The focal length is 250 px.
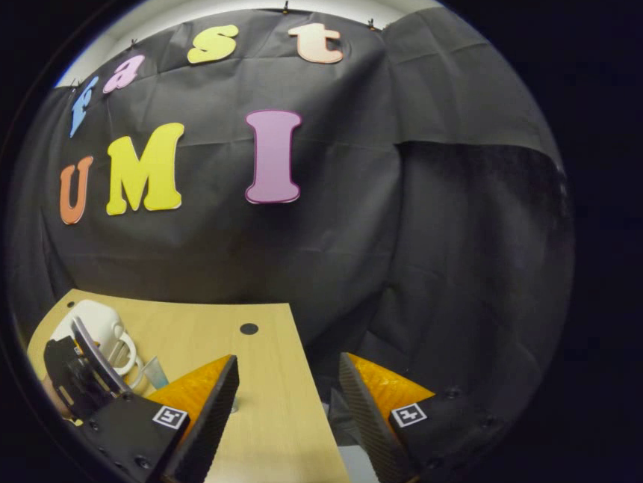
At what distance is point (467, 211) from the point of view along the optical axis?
1.993ft

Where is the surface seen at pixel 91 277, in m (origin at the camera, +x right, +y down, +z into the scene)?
(-0.907, 0.153, 0.587)

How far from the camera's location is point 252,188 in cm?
61.7

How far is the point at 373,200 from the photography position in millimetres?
763

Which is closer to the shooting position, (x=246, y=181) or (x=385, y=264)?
(x=246, y=181)

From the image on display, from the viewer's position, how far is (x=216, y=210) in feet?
2.02

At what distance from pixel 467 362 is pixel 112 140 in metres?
1.44

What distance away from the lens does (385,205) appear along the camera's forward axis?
2.548 ft

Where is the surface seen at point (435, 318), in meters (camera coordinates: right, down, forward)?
(0.390, 0.284, 0.688)

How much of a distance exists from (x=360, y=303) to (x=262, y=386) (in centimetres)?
52.0

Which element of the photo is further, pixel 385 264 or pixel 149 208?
pixel 385 264

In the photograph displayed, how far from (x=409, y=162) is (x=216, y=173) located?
64.6 centimetres

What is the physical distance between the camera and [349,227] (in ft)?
2.50

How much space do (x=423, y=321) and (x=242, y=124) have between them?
915 mm

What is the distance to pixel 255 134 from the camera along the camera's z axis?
0.58 m

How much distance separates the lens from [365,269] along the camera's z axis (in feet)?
2.68

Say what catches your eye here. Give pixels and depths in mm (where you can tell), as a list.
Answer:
- table [266, 428]: 293 mm
- suitcase [98, 330]
- tube [156, 371]: 272 mm
